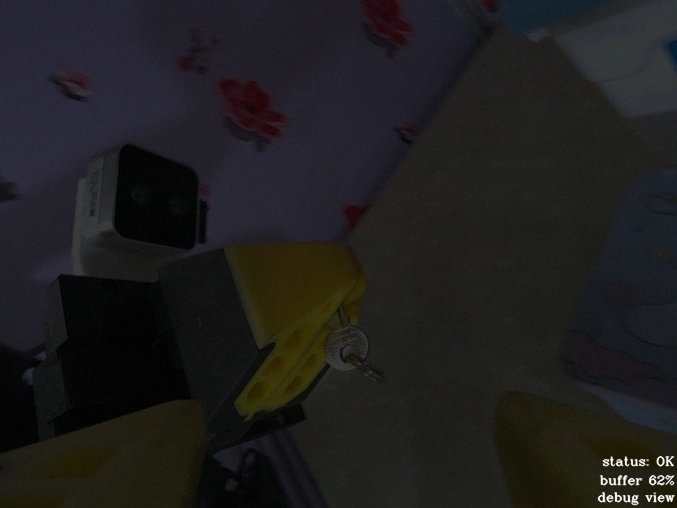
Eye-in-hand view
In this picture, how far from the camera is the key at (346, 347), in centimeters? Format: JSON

{"result_cm": 13.5}

